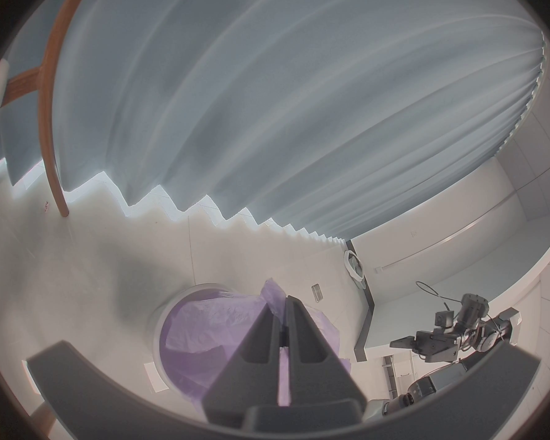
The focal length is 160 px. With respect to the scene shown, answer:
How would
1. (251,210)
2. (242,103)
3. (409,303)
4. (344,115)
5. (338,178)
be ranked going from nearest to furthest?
(242,103), (344,115), (338,178), (251,210), (409,303)

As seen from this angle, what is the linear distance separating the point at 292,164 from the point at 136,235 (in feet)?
1.717

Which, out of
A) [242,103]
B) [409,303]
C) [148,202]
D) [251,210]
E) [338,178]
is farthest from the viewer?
[409,303]

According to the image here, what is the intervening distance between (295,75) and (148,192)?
0.510 m

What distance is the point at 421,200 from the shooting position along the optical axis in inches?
58.12

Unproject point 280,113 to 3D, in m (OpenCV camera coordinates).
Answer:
(0.010, -0.212, 0.282)

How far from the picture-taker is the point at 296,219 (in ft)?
3.184

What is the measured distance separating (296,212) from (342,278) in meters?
1.057

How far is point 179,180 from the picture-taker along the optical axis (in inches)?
16.92

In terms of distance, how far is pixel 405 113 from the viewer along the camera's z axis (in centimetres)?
40.8

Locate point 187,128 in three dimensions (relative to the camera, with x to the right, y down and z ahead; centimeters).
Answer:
(-20.5, -21.1, 31.3)

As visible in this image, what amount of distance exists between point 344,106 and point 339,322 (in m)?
1.364

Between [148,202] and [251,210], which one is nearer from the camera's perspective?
[148,202]

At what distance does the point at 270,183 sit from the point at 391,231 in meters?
2.099

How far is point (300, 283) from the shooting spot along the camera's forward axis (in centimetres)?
92.4

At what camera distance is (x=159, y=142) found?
26.6 centimetres

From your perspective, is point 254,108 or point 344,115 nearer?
point 254,108

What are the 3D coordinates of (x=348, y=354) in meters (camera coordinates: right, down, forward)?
(0.568, 1.066, 0.956)

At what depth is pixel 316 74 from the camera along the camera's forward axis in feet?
0.738

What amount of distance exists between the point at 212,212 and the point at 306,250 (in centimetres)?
74.9

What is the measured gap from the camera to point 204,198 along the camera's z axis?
658 mm

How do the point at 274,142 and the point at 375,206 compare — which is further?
the point at 375,206

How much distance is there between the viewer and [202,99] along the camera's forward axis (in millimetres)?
258
